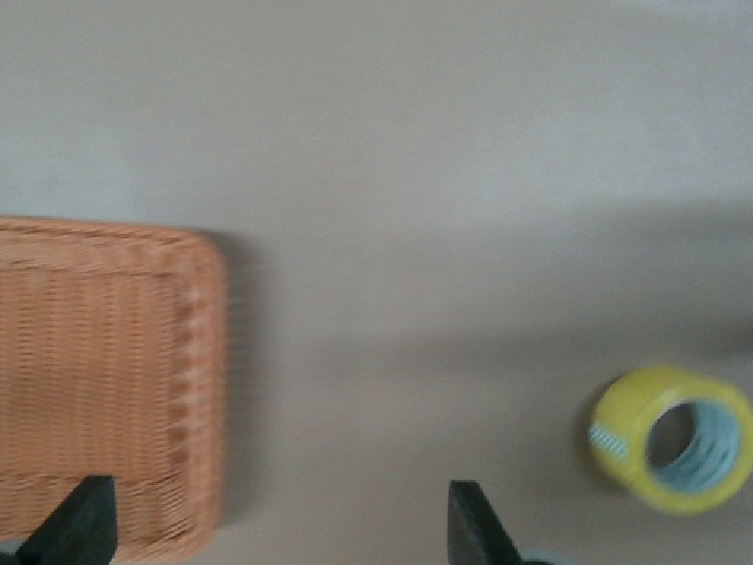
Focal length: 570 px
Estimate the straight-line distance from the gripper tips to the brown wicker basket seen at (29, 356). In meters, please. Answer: 0.358 m
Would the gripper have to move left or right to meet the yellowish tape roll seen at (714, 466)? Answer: right
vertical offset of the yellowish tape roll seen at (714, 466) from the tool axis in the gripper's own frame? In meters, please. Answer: down 0.098 m
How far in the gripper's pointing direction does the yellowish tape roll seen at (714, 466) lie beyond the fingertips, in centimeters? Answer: 27.6 cm
